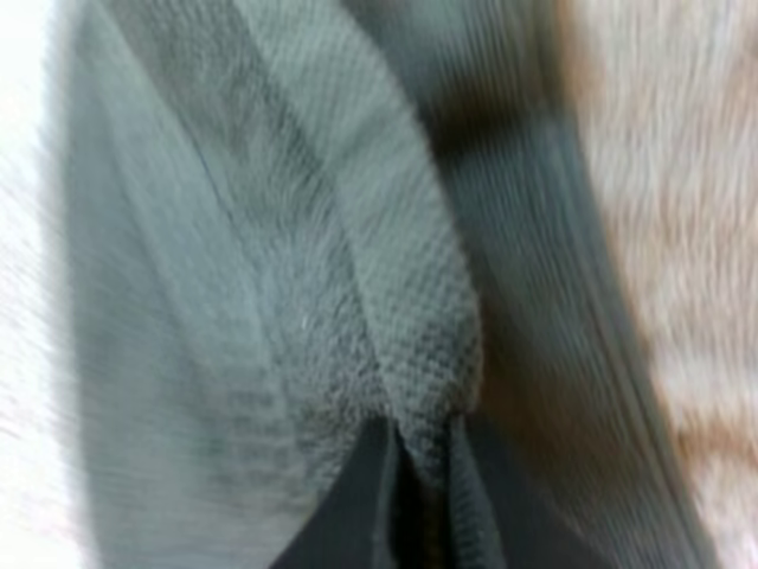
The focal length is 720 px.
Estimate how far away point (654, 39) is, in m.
0.143
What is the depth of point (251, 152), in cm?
14.0
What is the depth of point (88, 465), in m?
0.168
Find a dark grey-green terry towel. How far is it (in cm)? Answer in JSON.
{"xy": [333, 225], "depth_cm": 13.2}
